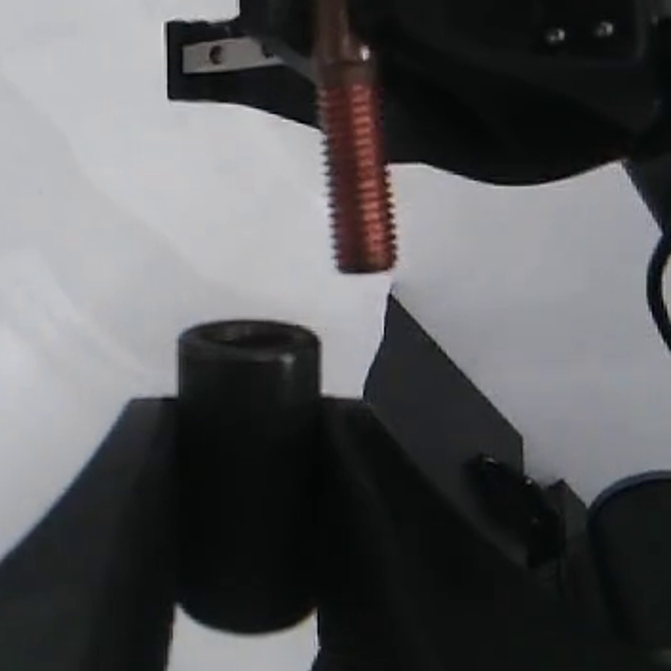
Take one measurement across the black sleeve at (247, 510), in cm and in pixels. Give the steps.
Actual size ~ 3.5 cm
Edge pixels: (247, 320), (247, 633)
Apparent size = 633 - 320 = 313 px
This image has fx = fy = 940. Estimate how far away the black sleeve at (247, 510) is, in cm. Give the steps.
Distance = focal length * actual size / apparent size = 940 * 3.5 / 313 = 10.5 cm
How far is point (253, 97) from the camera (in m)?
0.28
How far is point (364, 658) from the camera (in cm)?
8.5
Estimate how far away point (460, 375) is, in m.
0.69
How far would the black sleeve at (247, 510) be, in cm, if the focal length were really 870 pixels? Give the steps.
Distance = focal length * actual size / apparent size = 870 * 3.5 / 313 = 9.7 cm
